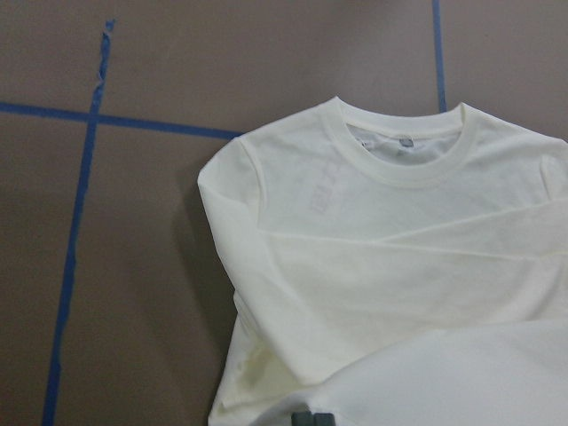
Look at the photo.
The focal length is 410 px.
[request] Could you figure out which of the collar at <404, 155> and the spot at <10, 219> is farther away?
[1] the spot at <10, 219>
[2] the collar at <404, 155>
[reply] [2]
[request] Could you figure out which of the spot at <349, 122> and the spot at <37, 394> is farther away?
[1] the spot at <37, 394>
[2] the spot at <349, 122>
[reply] [2]
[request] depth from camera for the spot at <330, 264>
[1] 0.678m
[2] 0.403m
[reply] [2]
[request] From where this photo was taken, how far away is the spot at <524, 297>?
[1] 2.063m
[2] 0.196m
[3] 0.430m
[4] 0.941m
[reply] [3]
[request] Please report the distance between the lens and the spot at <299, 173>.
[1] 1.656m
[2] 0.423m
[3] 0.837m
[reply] [2]
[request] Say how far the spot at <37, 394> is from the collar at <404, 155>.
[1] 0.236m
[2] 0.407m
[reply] [2]
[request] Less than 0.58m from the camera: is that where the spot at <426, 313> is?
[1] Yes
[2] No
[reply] [1]
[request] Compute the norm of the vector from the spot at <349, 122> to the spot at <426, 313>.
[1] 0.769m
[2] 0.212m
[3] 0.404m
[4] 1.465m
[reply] [2]
